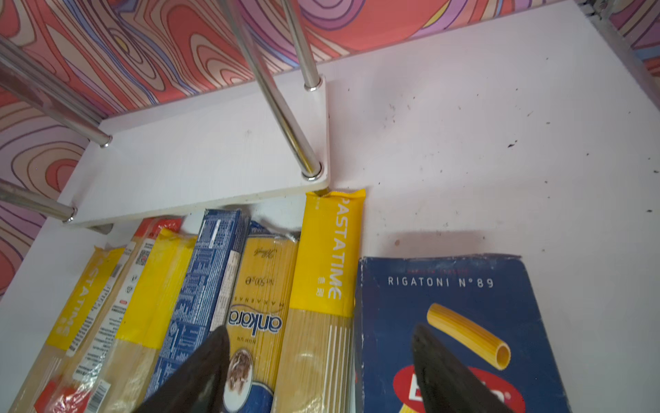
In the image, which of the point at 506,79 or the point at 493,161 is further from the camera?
the point at 506,79

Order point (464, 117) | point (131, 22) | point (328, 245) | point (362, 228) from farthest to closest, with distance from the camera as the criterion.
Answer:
point (131, 22) > point (464, 117) > point (362, 228) > point (328, 245)

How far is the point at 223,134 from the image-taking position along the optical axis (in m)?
0.39

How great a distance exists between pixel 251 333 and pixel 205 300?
7.6 centimetres

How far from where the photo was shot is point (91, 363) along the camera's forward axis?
12.64 inches

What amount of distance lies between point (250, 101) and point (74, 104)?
0.64m

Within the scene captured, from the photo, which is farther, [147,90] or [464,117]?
[147,90]

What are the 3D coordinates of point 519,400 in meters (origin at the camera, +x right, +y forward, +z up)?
(0.145, 0.164, -0.129)

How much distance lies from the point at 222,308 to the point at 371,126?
34.5cm

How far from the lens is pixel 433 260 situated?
215mm

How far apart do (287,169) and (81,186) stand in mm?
437

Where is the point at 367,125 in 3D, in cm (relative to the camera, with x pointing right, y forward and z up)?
(8.7, 39.3, 12.8)

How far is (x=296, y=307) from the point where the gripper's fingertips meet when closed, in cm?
19.6

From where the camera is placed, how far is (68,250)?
1.590 ft

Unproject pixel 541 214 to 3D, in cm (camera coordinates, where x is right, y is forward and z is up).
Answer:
(26.1, 26.7, -0.9)

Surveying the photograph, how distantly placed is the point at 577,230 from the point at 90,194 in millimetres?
725

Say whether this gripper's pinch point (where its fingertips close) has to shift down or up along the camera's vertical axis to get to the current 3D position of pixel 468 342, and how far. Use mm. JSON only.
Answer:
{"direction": "down", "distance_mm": 53}

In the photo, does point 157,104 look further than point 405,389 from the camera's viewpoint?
Yes

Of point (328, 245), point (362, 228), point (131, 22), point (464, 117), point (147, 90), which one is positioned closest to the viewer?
point (328, 245)

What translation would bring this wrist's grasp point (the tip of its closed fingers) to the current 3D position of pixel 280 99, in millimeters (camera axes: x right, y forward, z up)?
(-31, 108, 137)

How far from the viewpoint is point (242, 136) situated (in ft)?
1.22

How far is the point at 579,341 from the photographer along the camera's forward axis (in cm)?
21.5

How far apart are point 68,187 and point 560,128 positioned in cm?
99.4

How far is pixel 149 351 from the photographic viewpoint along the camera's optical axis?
31.2cm

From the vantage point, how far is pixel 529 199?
10.90 inches

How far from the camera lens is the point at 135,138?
46.2cm

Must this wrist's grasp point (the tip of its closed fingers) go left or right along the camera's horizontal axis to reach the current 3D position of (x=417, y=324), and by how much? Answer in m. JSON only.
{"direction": "right", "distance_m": 0.089}
